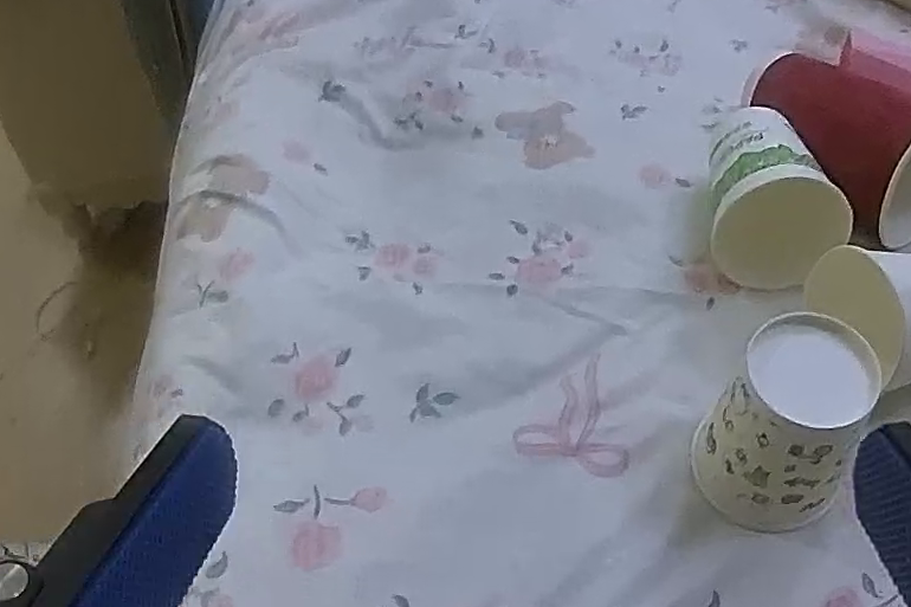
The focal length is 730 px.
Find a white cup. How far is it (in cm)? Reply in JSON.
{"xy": [771, 452], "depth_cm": 24.4}
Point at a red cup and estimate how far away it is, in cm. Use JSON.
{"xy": [890, 137], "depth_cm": 34.9}
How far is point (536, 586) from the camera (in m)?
0.244
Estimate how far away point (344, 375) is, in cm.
31.3
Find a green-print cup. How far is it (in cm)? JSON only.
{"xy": [777, 207], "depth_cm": 33.5}
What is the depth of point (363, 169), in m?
0.422
